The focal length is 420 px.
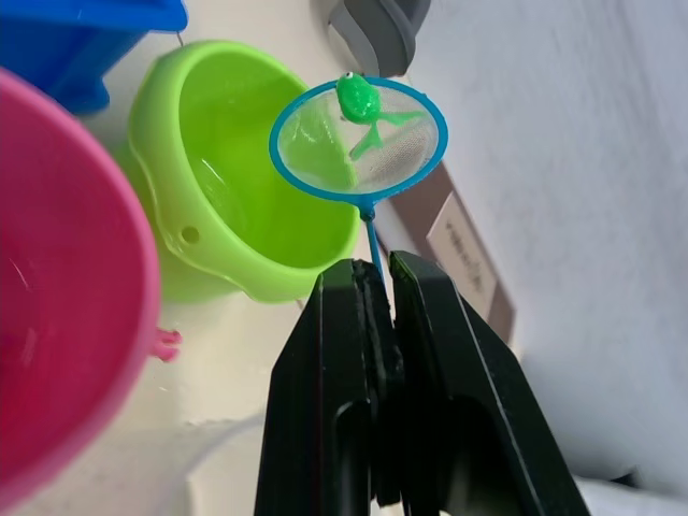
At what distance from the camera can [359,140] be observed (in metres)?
0.18

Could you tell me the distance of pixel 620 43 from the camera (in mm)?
511

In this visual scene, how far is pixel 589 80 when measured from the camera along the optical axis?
0.54 meters

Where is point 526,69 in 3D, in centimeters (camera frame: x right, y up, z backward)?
(24.8, 25.2, -56.7)

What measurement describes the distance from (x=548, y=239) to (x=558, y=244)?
0.052ft

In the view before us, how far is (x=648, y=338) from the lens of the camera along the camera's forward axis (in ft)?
2.04

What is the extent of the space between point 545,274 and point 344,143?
584mm

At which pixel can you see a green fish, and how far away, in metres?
[361,99], 0.182 metres

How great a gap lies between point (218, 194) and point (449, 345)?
0.21 m

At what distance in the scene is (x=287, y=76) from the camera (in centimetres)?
20.8

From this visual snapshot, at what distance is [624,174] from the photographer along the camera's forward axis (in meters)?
0.56

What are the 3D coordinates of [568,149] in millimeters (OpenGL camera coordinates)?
(313, 146, -582)

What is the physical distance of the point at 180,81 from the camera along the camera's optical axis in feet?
0.53

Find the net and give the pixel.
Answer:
(357, 135)

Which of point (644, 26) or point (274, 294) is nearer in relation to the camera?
point (274, 294)

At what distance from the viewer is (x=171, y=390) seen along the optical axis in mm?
203

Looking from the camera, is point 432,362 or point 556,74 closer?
point 432,362

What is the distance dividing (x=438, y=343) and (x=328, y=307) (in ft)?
0.06

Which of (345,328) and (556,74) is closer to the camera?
(345,328)
